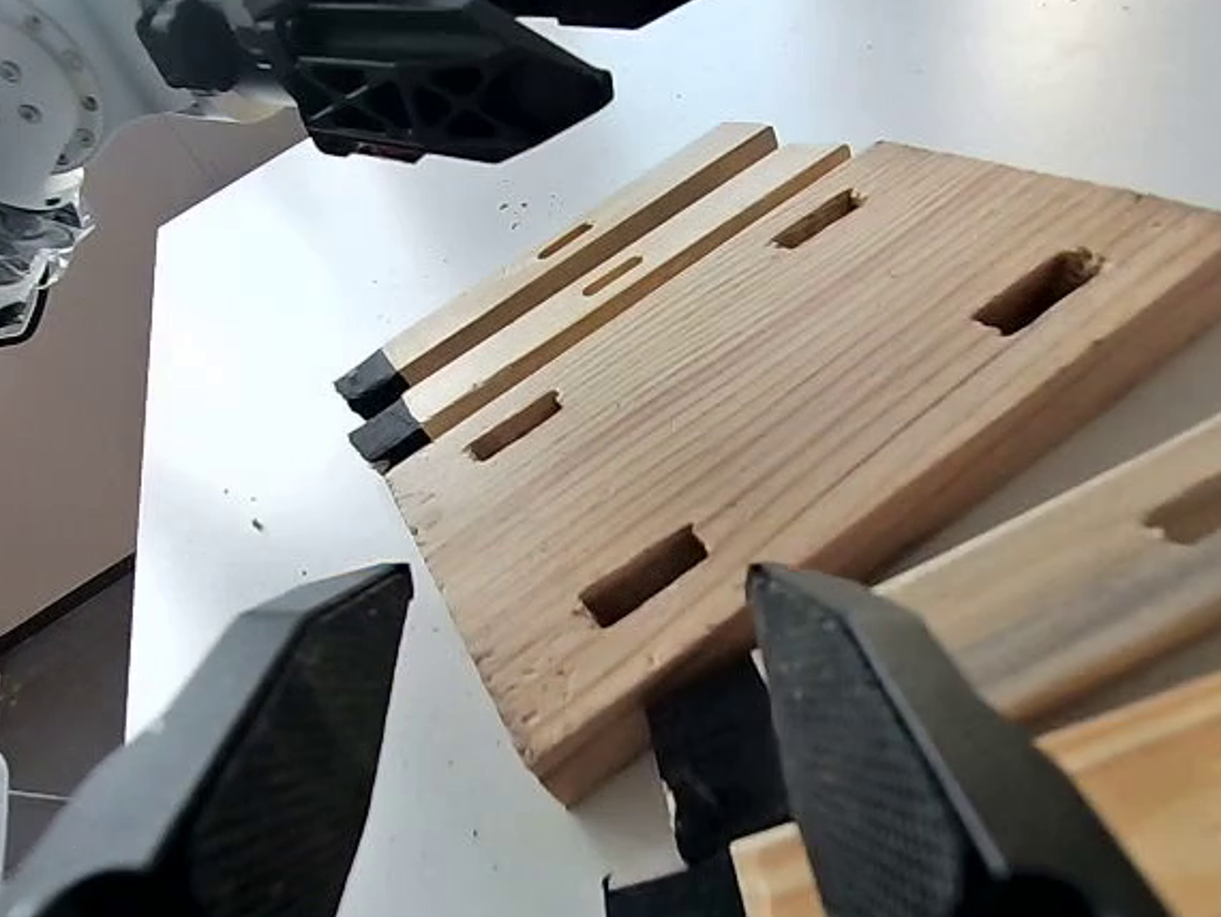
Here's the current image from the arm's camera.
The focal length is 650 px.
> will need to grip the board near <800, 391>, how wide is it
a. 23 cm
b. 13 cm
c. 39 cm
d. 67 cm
a
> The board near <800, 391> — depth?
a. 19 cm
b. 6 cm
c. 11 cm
a
